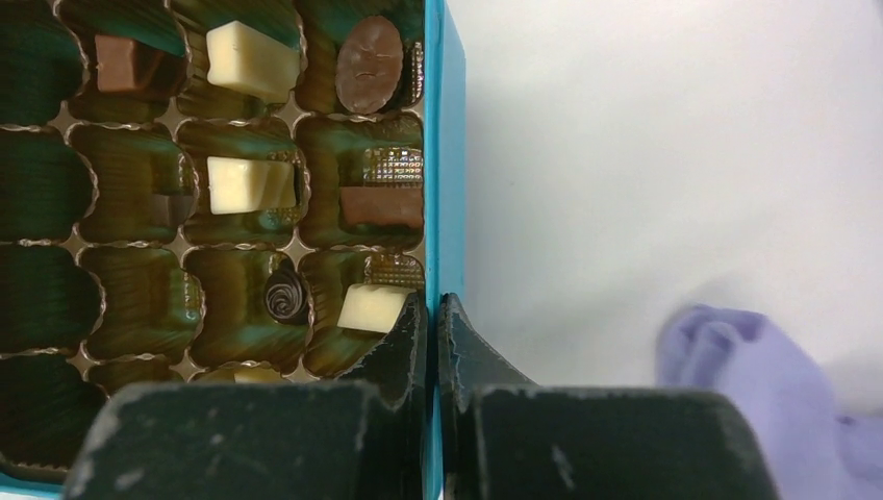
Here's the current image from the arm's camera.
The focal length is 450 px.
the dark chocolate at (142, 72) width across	2.0 centimetres
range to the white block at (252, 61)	15.8 centimetres
